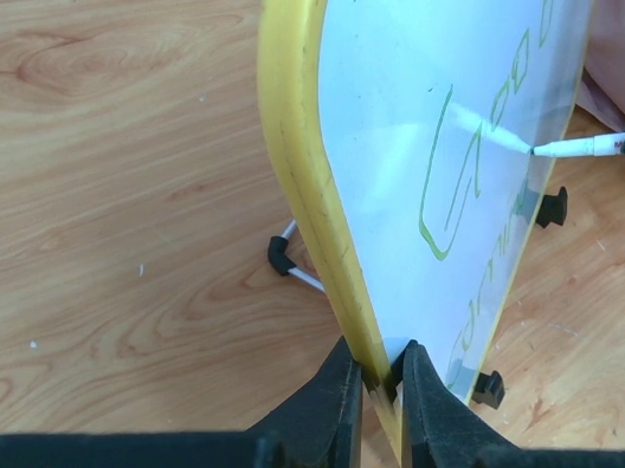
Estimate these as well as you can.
Sliding the board near <414, 91> straight sideways out of the frame, which way is the shorter trip, right or left? Answer: right
For someone looking through this camera's viewfinder, is the white marker near <603, 144> on their right or left? Answer: right
